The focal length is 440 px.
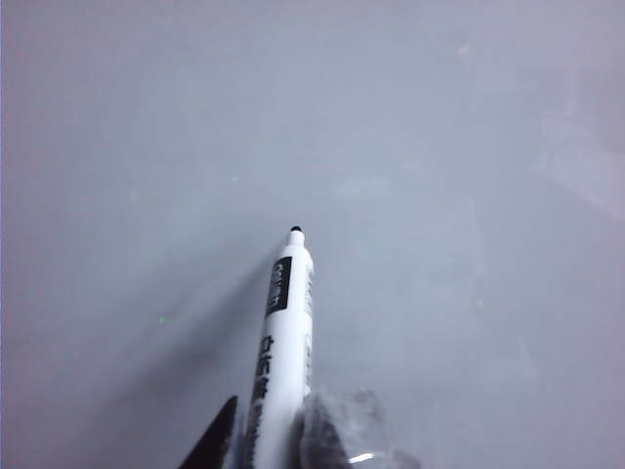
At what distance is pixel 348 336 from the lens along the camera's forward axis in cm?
22.5

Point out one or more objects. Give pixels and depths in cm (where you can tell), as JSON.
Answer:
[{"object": "marker pen", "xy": [283, 332], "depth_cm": 12.2}, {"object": "whiteboard", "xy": [439, 147]}]

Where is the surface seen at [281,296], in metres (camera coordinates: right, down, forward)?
(-0.011, 0.019, 0.135)

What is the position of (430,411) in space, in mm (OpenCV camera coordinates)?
(57, 91, 227)

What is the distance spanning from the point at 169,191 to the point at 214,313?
0.224 feet

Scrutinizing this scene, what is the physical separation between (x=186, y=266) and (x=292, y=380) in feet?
0.466

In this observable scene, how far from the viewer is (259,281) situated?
9.10 inches

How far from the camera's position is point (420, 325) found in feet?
0.710

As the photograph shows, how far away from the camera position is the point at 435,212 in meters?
0.205

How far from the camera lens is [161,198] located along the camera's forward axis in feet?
0.751

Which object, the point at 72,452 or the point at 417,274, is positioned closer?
the point at 417,274

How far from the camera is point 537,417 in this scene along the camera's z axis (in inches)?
8.67

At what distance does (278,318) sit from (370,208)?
98 millimetres

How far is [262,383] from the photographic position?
110 millimetres

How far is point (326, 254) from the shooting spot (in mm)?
218
